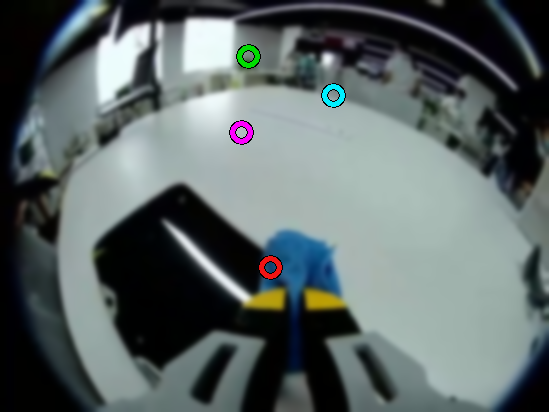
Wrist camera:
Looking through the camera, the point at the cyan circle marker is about 178.2 centimetres away.
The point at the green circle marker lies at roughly 392.5 centimetres from the camera.
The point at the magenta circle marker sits 34.4 centimetres from the camera.
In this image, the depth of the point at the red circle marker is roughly 11.5 centimetres.
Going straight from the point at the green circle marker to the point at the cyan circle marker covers 427.8 centimetres.
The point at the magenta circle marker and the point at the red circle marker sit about 31.3 centimetres from each other.
